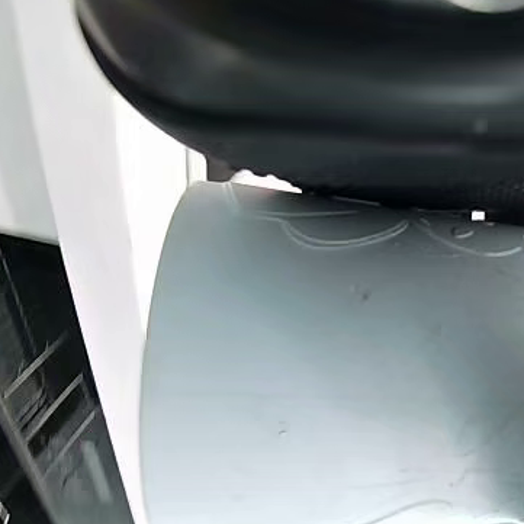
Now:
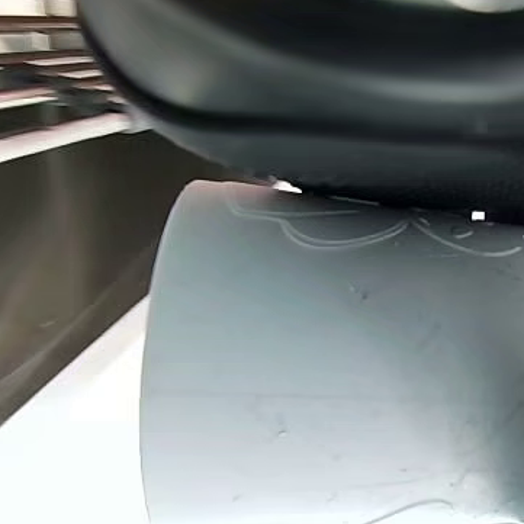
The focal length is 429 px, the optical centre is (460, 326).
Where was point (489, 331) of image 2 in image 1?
moved
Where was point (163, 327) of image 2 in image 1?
moved
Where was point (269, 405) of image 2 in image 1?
moved
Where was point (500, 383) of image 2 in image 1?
moved
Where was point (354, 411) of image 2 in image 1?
moved
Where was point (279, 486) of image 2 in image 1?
moved
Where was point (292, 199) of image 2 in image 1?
on the gripper
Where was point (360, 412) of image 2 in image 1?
moved
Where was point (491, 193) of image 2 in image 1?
on the gripper
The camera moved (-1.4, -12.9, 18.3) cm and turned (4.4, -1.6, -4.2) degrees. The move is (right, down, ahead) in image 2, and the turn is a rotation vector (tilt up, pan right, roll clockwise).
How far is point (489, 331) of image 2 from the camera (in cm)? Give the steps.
Match in image 1: it moved, so can't triangulate
Estimated depth ≈ 7.7 cm
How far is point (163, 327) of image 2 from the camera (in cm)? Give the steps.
Match in image 1: it moved, so can't triangulate
Estimated depth ≈ 6.8 cm
